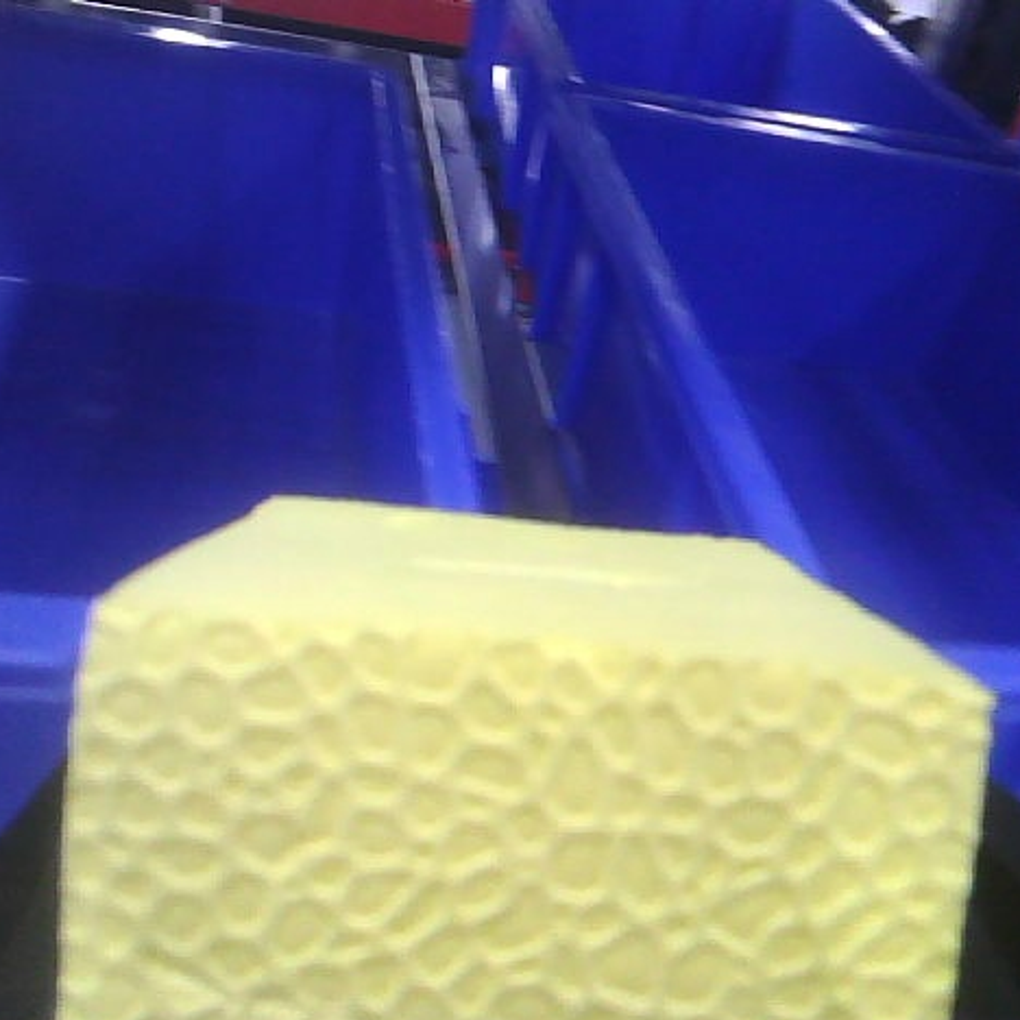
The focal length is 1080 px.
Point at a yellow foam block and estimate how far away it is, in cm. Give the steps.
Location: (519, 805)
Edges: (68, 771), (986, 771)
Apparent span = 986 - 68 = 918 px
True span ≈ 6.1 cm
Depth = focal length · true span / apparent span = 1080 · 6.1 / 918 = 7.2 cm
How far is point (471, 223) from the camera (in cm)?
84.6
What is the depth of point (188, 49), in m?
0.614
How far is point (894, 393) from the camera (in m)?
0.795
